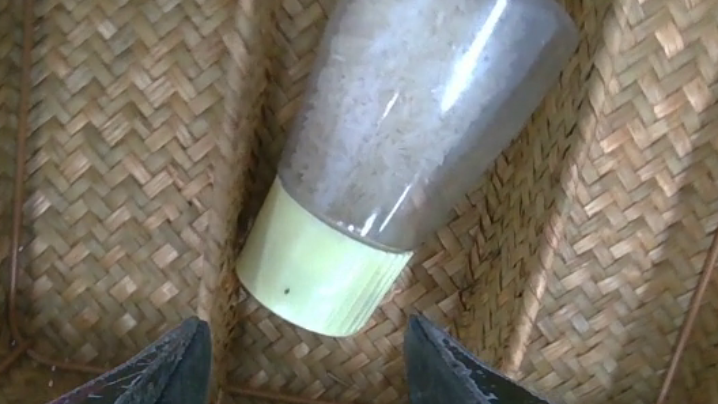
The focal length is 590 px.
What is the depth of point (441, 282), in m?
0.217
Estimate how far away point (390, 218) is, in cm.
16.1
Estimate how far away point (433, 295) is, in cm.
21.8
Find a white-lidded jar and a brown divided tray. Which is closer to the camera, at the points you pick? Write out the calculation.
White-lidded jar: pixel (448, 41), depth ≈ 14.4 cm
Brown divided tray: pixel (128, 30), depth ≈ 19.7 cm
Depths: 14.4 < 19.7
Answer: white-lidded jar
